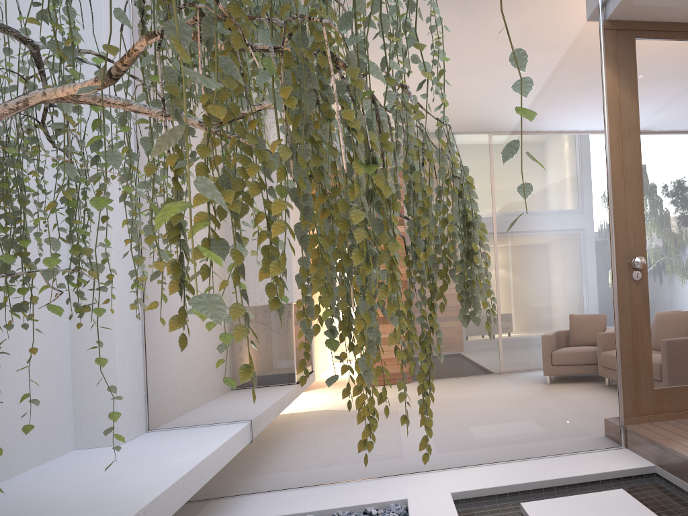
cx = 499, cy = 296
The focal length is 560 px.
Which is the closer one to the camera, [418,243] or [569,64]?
[418,243]

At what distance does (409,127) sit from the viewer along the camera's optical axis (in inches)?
45.6

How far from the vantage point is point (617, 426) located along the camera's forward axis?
11.2ft

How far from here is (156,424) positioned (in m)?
2.90

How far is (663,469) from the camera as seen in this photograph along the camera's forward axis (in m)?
2.94

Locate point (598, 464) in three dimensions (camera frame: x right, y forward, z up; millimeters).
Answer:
(545, 3105, -925)

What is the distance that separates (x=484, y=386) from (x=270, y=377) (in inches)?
45.9

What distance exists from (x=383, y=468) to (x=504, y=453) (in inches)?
27.1

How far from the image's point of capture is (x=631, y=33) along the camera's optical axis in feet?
11.4

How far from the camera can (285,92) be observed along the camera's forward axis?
689mm

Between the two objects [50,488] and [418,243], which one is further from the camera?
[50,488]

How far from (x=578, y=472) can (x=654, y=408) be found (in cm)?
73

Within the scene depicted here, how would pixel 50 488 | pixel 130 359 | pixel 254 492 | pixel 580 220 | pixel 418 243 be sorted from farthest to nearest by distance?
pixel 580 220 → pixel 254 492 → pixel 130 359 → pixel 50 488 → pixel 418 243

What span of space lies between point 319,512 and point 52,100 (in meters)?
2.21

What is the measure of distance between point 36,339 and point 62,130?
117cm

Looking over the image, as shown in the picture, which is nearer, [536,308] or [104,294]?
[104,294]

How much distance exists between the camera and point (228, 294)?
299 centimetres

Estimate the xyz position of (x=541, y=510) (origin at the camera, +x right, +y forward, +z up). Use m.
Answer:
(0.19, 2.48, -0.94)

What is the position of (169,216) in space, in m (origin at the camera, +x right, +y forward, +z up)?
(-0.26, 0.43, 0.06)

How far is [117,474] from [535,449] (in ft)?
6.66

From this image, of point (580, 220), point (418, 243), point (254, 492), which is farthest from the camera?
point (580, 220)

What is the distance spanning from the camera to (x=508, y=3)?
3.33 metres

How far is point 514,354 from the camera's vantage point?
3.28m
